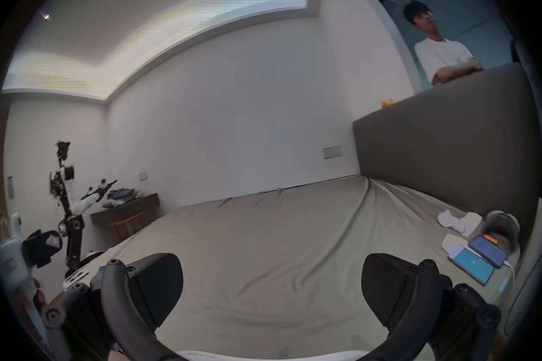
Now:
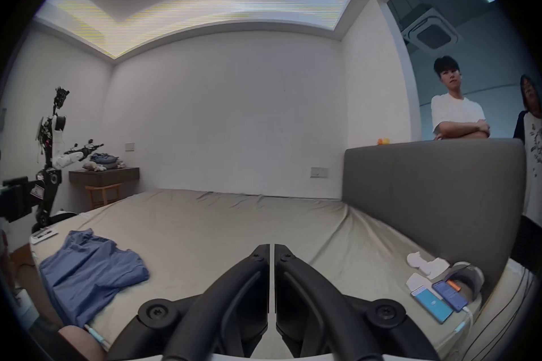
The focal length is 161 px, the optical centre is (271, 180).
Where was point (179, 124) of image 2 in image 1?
[183, 141]
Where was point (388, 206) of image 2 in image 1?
[408, 169]
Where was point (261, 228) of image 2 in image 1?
[283, 220]
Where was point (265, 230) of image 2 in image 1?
[290, 222]
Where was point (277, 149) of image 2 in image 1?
[284, 139]
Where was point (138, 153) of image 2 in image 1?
[152, 179]
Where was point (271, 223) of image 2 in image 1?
[292, 213]
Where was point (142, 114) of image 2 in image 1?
[147, 142]
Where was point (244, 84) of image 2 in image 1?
[234, 86]
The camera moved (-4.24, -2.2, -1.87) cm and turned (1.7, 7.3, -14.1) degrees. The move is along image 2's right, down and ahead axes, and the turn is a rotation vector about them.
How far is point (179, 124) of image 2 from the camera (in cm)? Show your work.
In image 1: (183, 141)
Lens distortion: too large to triangulate
Estimated depth ≈ 146.0 cm
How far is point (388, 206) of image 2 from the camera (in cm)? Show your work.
In image 1: (408, 169)
Lens distortion: too large to triangulate
Estimated depth ≈ 83.8 cm
